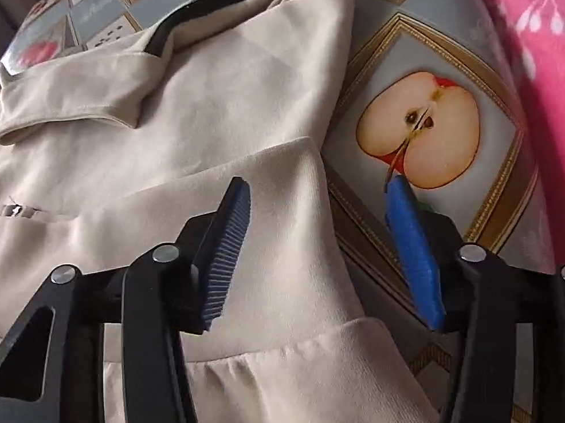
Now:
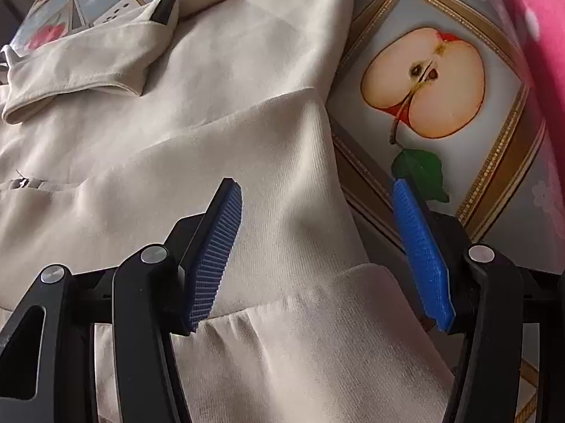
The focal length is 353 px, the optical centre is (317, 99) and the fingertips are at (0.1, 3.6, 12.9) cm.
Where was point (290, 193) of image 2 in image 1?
[287, 245]
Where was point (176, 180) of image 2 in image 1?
[173, 222]
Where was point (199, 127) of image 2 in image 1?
[195, 173]
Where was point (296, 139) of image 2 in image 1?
[292, 190]
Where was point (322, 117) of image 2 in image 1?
[318, 168]
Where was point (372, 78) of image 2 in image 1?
[367, 123]
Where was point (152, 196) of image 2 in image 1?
[148, 237]
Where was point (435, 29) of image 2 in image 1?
[432, 73]
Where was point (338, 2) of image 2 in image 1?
[335, 42]
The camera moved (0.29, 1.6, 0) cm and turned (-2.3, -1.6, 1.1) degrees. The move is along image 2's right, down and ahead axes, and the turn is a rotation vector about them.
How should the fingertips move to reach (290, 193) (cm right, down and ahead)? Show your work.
In image 1: (287, 245)
Lens distortion: too large to triangulate
Estimated depth ≈ 13.3 cm
Right of the camera = (x − centre x) × depth / focal length = (290 − 317) × 13.3 / 353 = -1.0 cm
Down from the camera = (y − centre y) × depth / focal length = (193 − 99) × 13.3 / 353 = 3.5 cm
Offset = (right, down, depth) − fingertips = (-1.0, 3.5, 13.3) − (0.1, 3.6, 12.9) = (-1.1, -0.1, 0.4) cm
Between the fingers? yes
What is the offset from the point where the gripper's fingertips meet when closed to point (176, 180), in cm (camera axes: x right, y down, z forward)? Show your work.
In image 1: (173, 222)
Lens distortion: too large to triangulate
Estimated depth ≈ 14.8 cm
Right of the camera ≈ -6.4 cm
Down from the camera ≈ 3.7 cm
Offset = (right, down, depth) − fingertips = (-6.4, 3.7, 14.8) − (0.1, 3.6, 12.9) = (-6.5, 0.1, 1.9) cm
Between the fingers? no
